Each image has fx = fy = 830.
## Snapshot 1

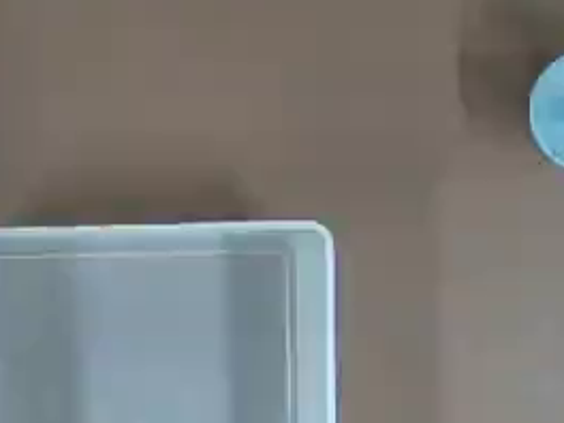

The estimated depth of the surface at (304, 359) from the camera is fifty-four centimetres.
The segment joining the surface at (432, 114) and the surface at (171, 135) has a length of seventeen centimetres.
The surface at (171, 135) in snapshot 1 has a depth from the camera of fifty-six centimetres.
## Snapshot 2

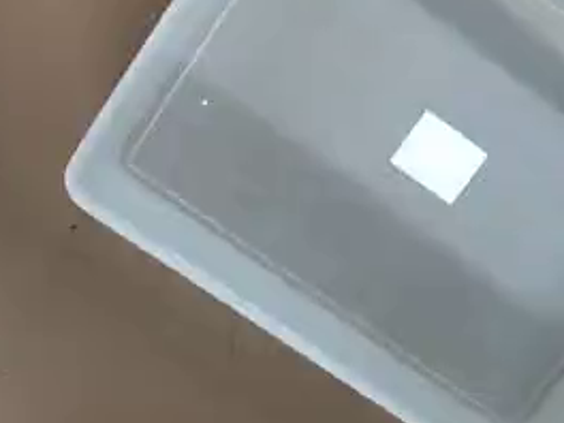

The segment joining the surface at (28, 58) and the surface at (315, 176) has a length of seventeen centimetres.
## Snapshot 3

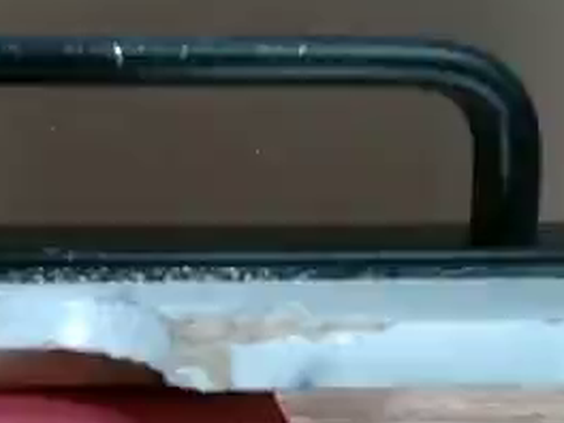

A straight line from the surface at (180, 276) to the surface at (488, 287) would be four centimetres long.
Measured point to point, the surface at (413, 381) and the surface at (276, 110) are nineteen centimetres apart.
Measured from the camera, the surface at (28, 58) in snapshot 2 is forty-seven centimetres away.
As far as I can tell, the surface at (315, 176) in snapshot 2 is forty-eight centimetres from the camera.
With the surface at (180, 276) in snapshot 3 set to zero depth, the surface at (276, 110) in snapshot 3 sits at seventeen centimetres.
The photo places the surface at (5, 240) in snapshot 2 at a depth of forty-eight centimetres.
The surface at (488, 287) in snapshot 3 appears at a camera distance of twelve centimetres.
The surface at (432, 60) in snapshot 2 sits forty-eight centimetres from the camera.
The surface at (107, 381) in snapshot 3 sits twelve centimetres from the camera.
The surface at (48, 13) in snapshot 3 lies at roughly twenty-six centimetres from the camera.
